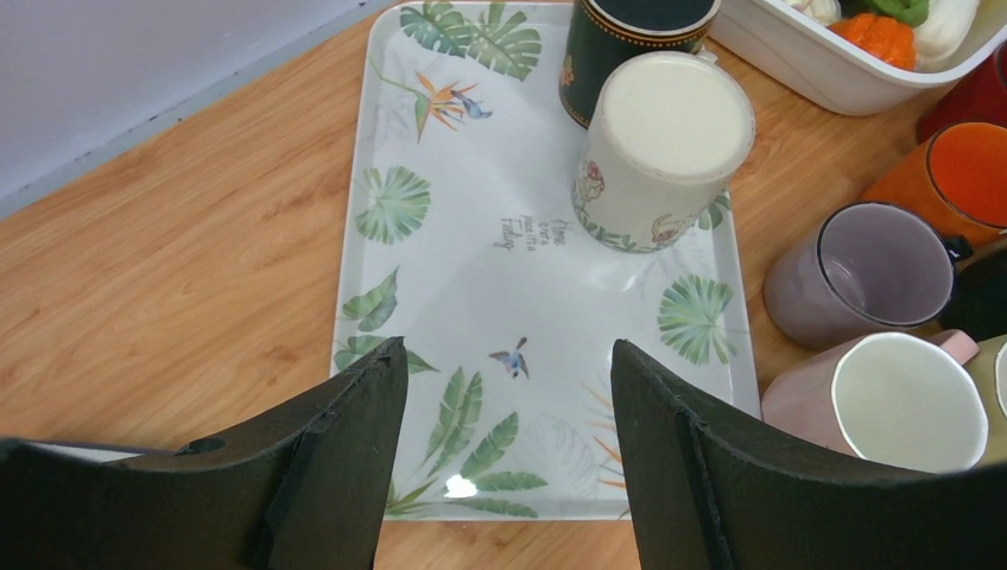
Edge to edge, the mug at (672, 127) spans 9.3 cm.
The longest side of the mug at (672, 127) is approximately 14.2 cm.
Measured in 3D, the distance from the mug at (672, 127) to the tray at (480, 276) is 17.6 cm.
